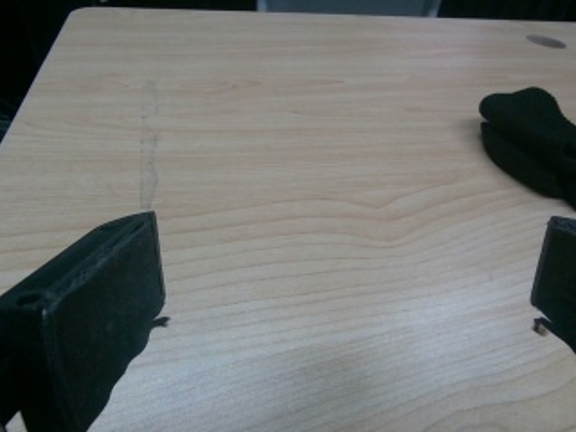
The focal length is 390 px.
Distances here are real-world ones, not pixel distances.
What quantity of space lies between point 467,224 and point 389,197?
4.4 centimetres

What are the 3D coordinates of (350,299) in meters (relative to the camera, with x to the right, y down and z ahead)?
(0.027, 0.036, 0.167)

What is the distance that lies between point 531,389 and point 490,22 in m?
0.544

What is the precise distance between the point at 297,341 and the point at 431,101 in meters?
0.250

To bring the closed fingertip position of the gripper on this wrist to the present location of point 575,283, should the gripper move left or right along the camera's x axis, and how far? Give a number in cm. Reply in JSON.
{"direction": "right", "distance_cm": 4.1}

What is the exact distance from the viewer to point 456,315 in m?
0.163

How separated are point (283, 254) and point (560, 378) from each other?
0.404 feet

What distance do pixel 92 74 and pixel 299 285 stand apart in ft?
0.824

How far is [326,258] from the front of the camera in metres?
0.183

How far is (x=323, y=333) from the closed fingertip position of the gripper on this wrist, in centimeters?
5.7

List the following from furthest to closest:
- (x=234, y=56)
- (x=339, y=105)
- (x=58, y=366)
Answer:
(x=234, y=56), (x=339, y=105), (x=58, y=366)

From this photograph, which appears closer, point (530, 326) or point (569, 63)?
point (530, 326)

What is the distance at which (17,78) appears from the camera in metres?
1.197

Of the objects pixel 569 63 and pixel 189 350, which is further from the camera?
pixel 569 63

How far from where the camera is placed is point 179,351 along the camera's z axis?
0.477 feet

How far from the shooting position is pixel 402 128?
0.282 meters

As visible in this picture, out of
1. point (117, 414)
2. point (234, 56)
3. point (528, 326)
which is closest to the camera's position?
point (117, 414)

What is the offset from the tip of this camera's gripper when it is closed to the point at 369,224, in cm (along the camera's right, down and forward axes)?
(2.7, -0.3, 9.0)

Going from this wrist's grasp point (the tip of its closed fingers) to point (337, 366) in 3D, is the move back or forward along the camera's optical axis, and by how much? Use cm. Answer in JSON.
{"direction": "forward", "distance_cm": 3.1}

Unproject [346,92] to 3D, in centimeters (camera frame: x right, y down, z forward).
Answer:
(4.8, -10.1, 31.9)

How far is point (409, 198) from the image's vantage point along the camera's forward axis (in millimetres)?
220

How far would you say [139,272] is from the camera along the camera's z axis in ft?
0.264

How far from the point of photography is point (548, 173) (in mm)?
224

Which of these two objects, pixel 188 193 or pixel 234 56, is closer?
pixel 188 193

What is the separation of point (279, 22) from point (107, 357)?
44.9cm

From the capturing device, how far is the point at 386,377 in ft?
0.465

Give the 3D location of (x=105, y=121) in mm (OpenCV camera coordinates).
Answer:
(-118, -61, 260)
